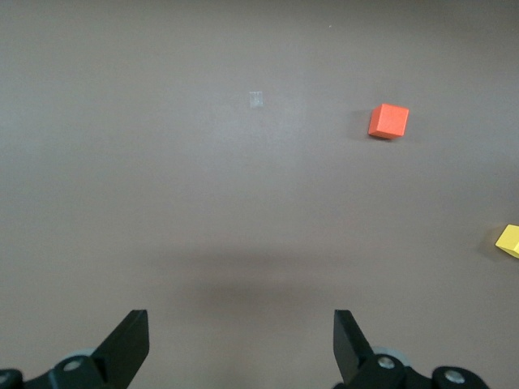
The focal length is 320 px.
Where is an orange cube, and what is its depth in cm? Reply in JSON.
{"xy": [388, 117], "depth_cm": 55.2}
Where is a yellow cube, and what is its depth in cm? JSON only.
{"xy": [507, 242], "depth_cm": 59.1}
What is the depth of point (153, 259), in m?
0.616
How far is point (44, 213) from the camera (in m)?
0.609
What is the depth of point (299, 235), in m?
0.613
